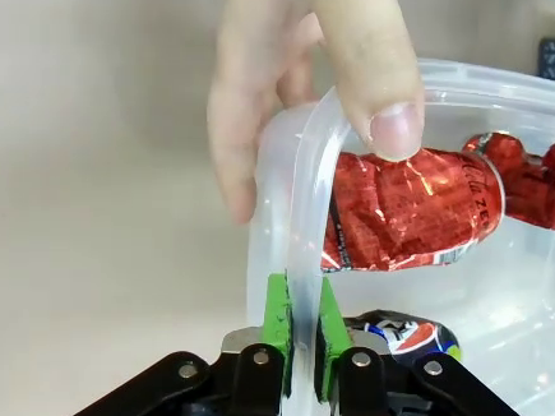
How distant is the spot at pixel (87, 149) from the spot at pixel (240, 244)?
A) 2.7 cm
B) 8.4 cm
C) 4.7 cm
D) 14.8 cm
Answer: D) 14.8 cm
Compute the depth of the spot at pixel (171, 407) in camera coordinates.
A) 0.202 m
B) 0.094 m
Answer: B) 0.094 m
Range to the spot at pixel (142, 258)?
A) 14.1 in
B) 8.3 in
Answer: A) 14.1 in
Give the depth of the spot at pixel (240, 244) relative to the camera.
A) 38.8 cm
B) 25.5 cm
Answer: A) 38.8 cm
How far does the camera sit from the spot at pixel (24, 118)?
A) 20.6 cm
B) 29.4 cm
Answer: B) 29.4 cm
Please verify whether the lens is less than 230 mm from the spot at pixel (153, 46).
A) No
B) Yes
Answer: A) No
